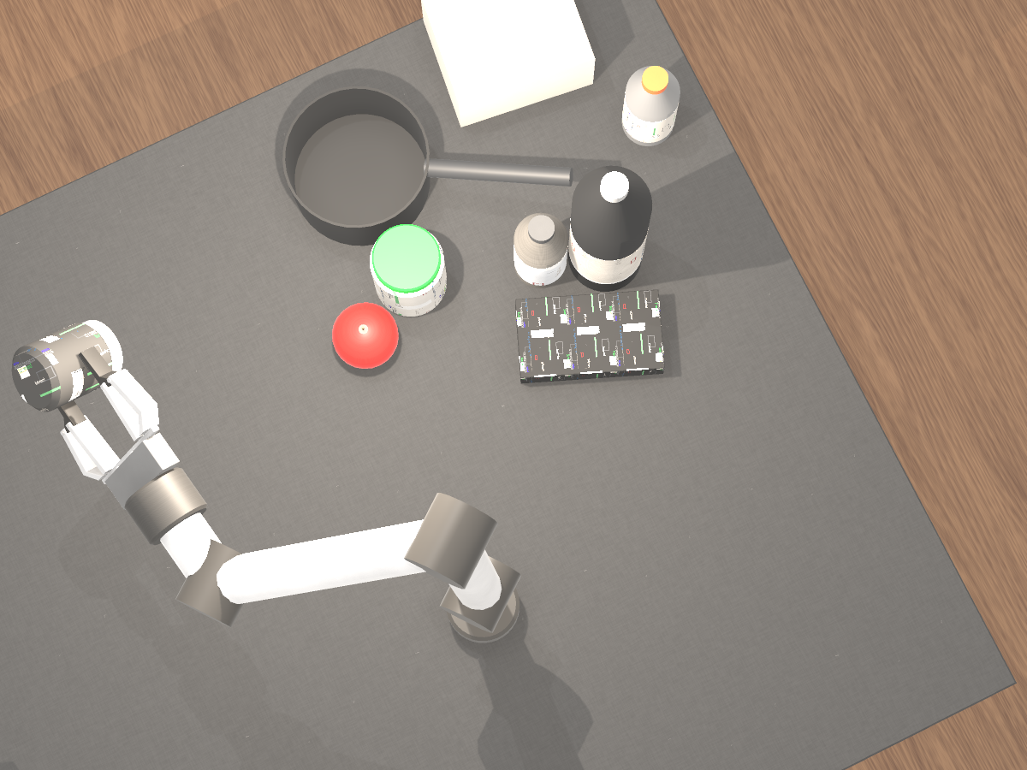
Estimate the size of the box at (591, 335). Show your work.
True size ≈ 16.6 cm
Edges: (518, 341), (661, 331)
Size in pixels = √((661 − 518)² + (341 − 331)²) = 143 px
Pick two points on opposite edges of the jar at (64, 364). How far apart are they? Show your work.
True size ≈ 11.3 cm
Edges: (16, 388), (117, 340)
Size in pixels = √((117 − 16)² + (388 − 340)²) = 112 px
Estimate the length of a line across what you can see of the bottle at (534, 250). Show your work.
True size ≈ 5.9 cm
Edges: (514, 250), (566, 250)
Size in pixels = 566 − 514 = 52 px
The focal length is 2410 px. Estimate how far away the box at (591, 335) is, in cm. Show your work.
Depth = focal length × true size / size in pixels = 2410 × 16.6 / 143 = 279.8 cm
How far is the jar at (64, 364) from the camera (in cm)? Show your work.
Depth = focal length × true size / size in pixels = 2410 × 11.3 / 112 = 243.2 cm
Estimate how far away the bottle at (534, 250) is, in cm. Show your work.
Depth = focal length × true size / size in pixels = 2410 × 5.9 / 52 = 273.4 cm
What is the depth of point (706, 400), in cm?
282.5
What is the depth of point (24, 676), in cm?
276.8
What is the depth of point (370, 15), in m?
3.63
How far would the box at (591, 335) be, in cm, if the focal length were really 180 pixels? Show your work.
Depth = focal length × true size / size in pixels = 180 × 16.6 / 143 = 20.9 cm
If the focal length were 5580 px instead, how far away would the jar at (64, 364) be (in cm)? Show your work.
Depth = focal length × true size / size in pixels = 5580 × 11.3 / 112 = 563.0 cm
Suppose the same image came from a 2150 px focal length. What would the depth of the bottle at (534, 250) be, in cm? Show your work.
Depth = focal length × true size / size in pixels = 2150 × 5.9 / 52 = 243.9 cm
